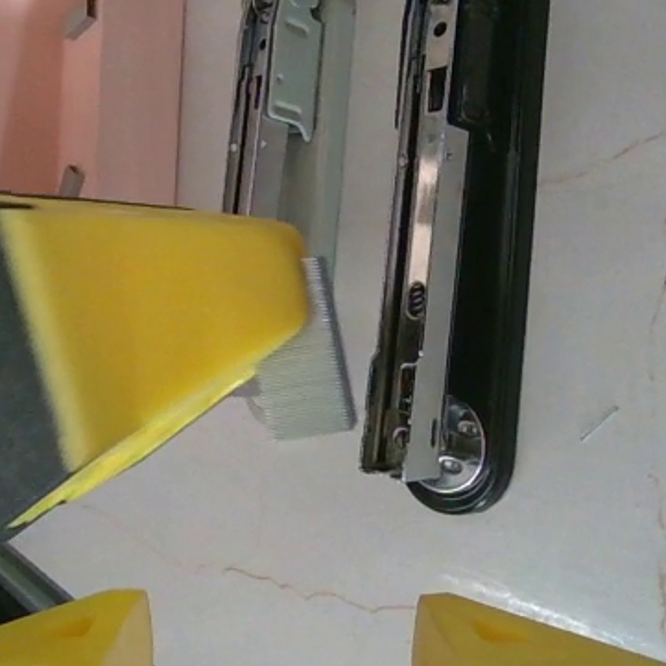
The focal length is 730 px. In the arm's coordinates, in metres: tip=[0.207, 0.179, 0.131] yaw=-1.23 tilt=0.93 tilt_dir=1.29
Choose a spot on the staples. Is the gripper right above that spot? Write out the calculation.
Staples: at (303, 375)
Going straight down, the gripper lands at: (646, 513)
Offset right in the picture ≈ -0.009 m
Offset up in the picture ≈ 0.033 m
Picture right, in the arm's axes = (cos(yaw), sin(yaw)) = (cos(-1.23), sin(-1.23)) = (0.334, -0.942)
Picture up, in the arm's axes = (-sin(yaw), cos(yaw)) = (0.942, 0.334)
Move = offset right × picture right + offset up × picture up = -0.009 × (0.334, -0.942) + 0.033 × (0.942, 0.334) = (0.028, 0.019) m
New position = tip + move = (0.207, 0.179) + (0.028, 0.019) = (0.235, 0.198) m
Length of the move = √(0.028² + 0.019²) = 0.034 m
Lined up (within 0.02 m)? 0.034 ≥ 0.02, so no
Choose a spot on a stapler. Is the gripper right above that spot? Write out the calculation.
Stapler: at (476, 237)
Going straight down, the gripper lands at: (646, 513)
Offset right in the picture ≈ -0.038 m
Offset up in the picture ≈ 0.071 m
Picture right, in the arm's axes = (cos(yaw), sin(yaw)) = (cos(-1.23), sin(-1.23)) = (0.334, -0.942)
Picture up, in the arm's axes = (-sin(yaw), cos(yaw)) = (0.942, 0.334)
Move = offset right × picture right + offset up × picture up = -0.038 × (0.334, -0.942) + 0.071 × (0.942, 0.334) = (0.054, 0.060) m
New position = tip + move = (0.207, 0.179) + (0.054, 0.060) = (0.261, 0.239) m
Length of the move = √(0.054² + 0.060²) = 0.081 m
Lined up (within 0.02 m)? 0.081 ≥ 0.02, so no
